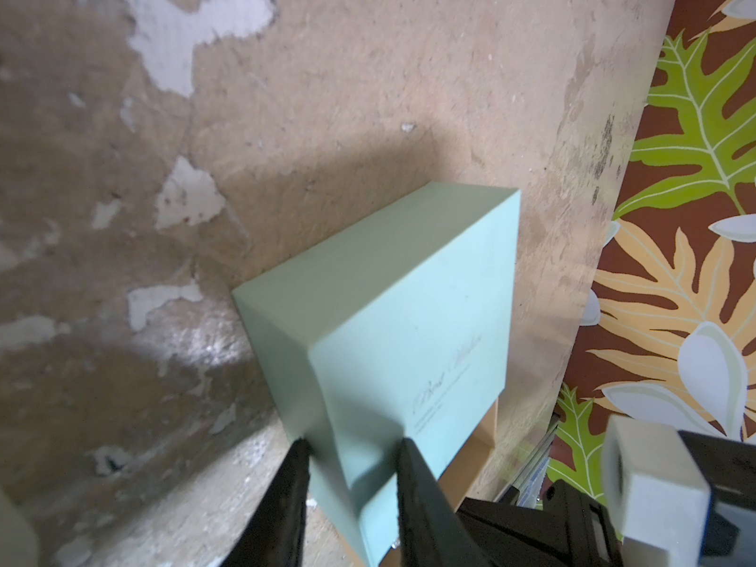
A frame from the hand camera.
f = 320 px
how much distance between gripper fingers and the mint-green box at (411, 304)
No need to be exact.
about 49 mm
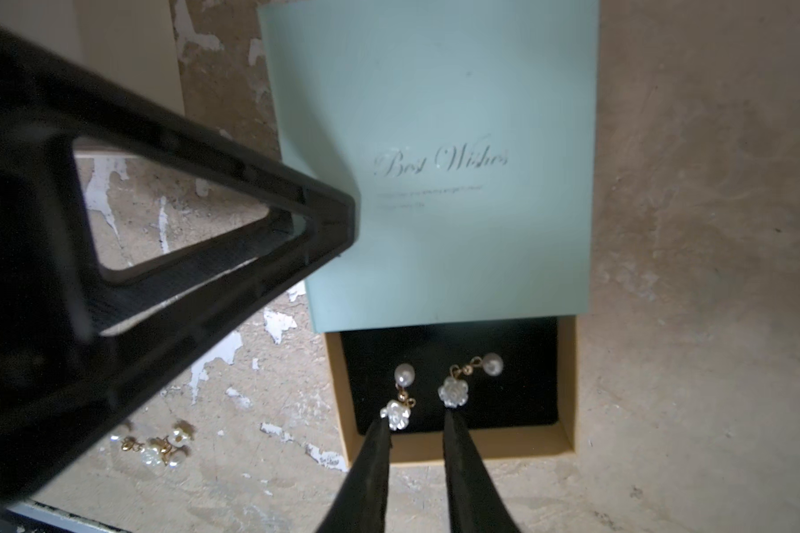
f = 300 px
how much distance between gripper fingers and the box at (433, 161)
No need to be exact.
about 80 mm
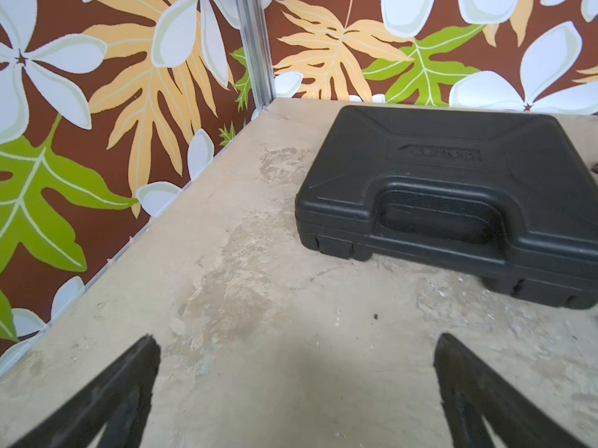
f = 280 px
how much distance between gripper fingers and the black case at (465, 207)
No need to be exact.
about 192 mm
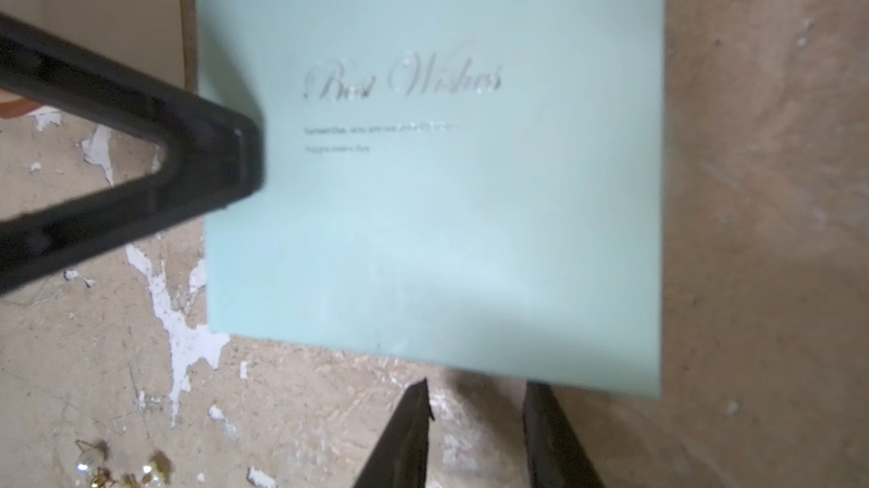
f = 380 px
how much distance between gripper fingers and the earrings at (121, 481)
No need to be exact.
about 160 mm
